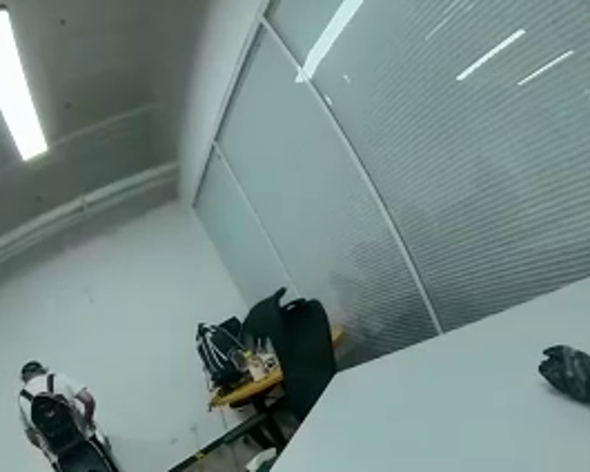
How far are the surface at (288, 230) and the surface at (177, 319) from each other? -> 152cm
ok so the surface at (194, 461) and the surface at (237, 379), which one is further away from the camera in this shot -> The surface at (194, 461)
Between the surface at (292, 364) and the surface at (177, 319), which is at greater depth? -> The surface at (177, 319)
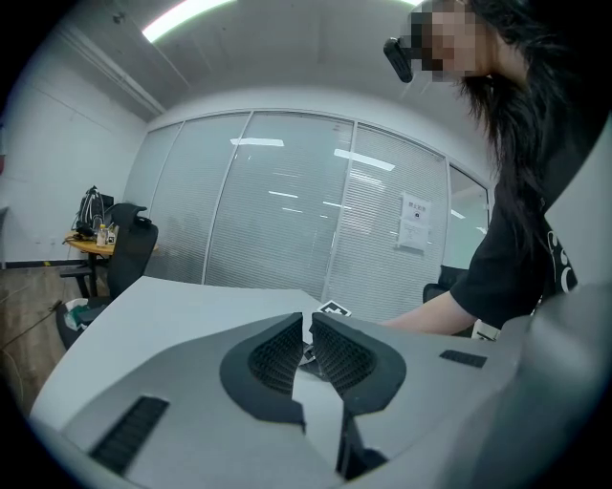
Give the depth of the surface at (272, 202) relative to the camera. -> 115cm
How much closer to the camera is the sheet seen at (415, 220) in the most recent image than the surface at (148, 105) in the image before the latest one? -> 160cm
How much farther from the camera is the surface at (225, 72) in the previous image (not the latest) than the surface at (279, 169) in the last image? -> 92cm
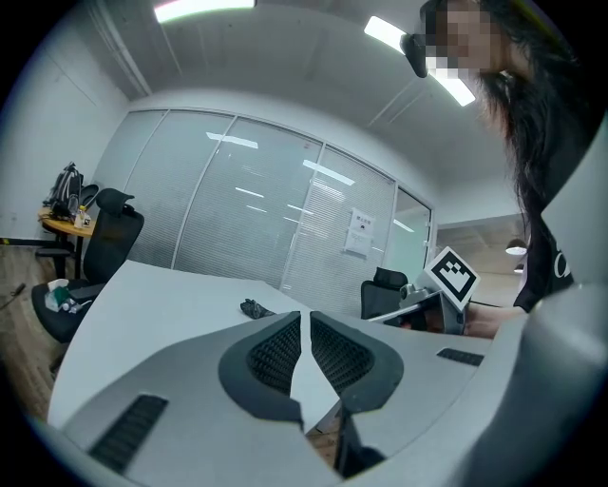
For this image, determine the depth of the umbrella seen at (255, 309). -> 55cm
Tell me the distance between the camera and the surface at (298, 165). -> 140cm
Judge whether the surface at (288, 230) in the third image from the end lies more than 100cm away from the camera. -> Yep
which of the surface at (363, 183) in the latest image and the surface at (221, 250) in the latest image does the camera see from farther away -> The surface at (363, 183) in the latest image
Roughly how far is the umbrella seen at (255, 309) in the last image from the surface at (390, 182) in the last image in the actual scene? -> 210cm
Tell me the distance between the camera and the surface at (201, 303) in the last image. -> 50cm
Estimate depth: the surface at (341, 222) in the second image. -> 113cm
